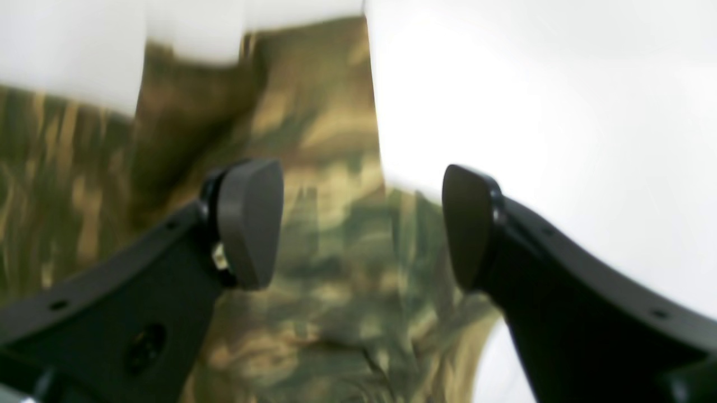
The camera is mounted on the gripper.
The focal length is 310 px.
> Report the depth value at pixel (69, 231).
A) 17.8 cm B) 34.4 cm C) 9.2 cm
A
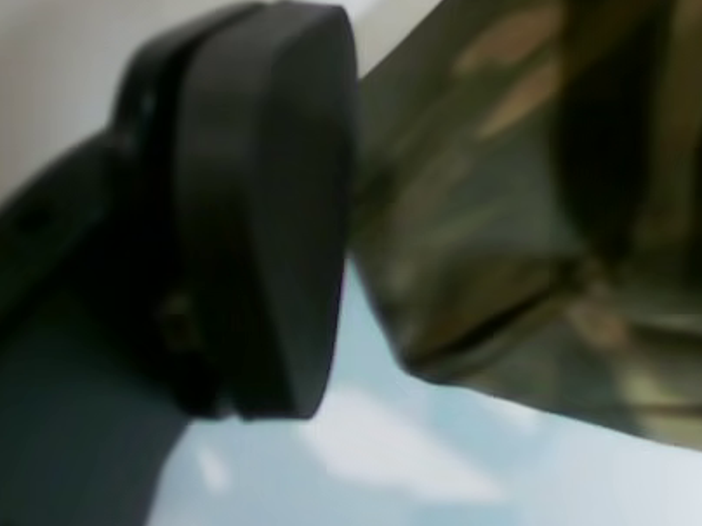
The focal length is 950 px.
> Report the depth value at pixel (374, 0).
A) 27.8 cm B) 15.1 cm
B
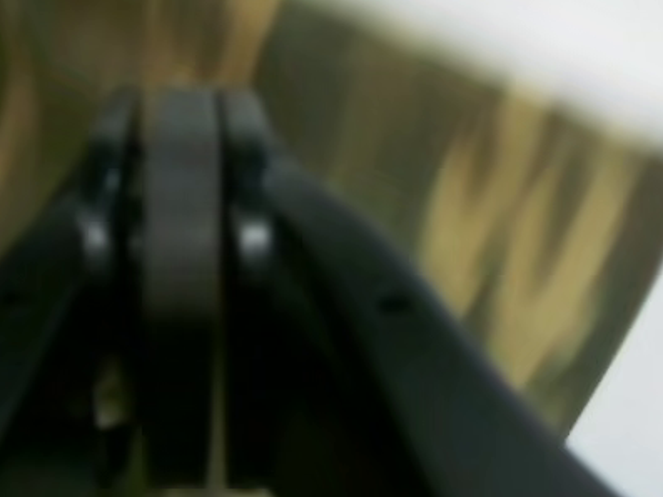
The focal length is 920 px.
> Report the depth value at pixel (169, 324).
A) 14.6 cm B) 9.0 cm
B
